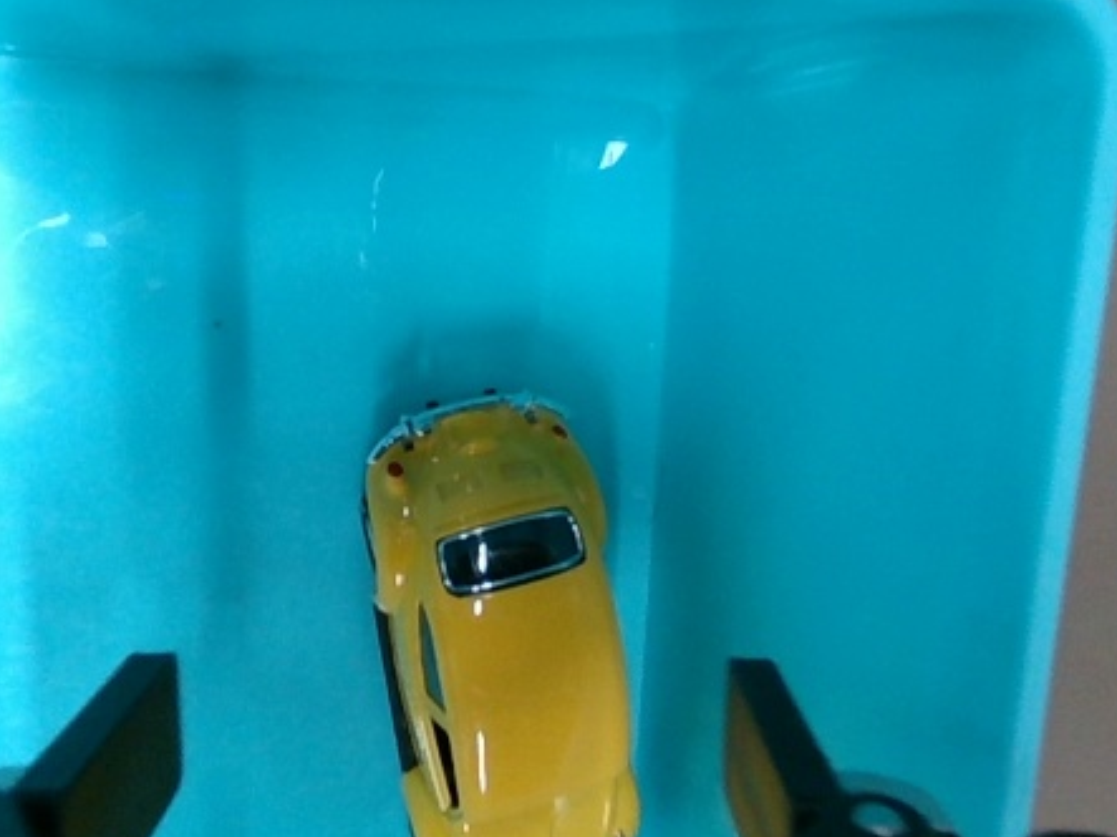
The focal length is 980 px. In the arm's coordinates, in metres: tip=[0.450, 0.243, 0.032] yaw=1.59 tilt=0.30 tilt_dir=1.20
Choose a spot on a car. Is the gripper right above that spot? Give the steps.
Car: pixel (497, 681)
Spot straight below the gripper: (445, 656)
Gap right in the image ≈ 0.009 m
Gap up in the image ≈ -0.006 m
Image right, in the arm's axes = (cos(yaw), sin(yaw)) = (cos(1.59), sin(1.59)) = (-0.019, 1.000)
Image up, in the arm's axes = (-sin(yaw), cos(yaw)) = (-1.000, -0.019)
Move = gap right × image right + gap up × image up = 0.009 × (-0.019, 1.000) + (-0.006) × (-1.000, -0.019) = (0.006, 0.009) m
New position = tip + move = (0.450, 0.243) + (0.006, 0.009) = (0.456, 0.252) m
Length of the move = √(0.006² + 0.009²) = 0.011 m
Lined up (within 0.02 m)? 0.011 < 0.02, so yes
